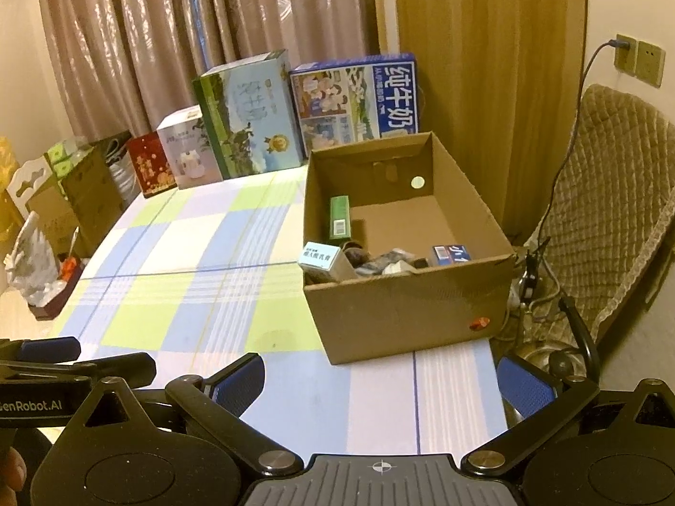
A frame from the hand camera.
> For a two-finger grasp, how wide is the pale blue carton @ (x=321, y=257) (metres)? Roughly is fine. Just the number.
0.03
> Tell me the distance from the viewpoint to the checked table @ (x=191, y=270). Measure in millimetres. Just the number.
578
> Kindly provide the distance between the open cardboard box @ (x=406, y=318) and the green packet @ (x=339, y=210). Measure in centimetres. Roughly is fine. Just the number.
24
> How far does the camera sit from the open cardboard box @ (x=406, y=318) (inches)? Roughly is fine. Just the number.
15
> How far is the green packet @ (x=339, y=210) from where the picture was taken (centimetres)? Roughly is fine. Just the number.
55
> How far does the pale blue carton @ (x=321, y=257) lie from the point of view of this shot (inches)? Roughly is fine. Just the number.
13
